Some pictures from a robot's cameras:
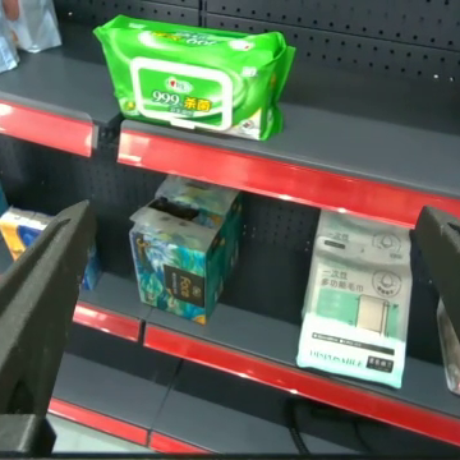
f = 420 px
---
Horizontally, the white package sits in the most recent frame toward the left.
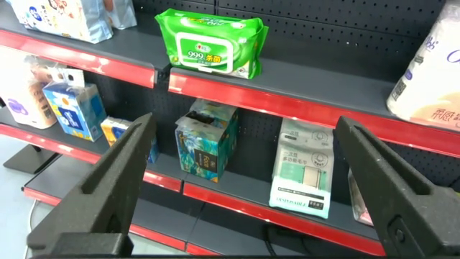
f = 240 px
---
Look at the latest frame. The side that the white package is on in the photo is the right.
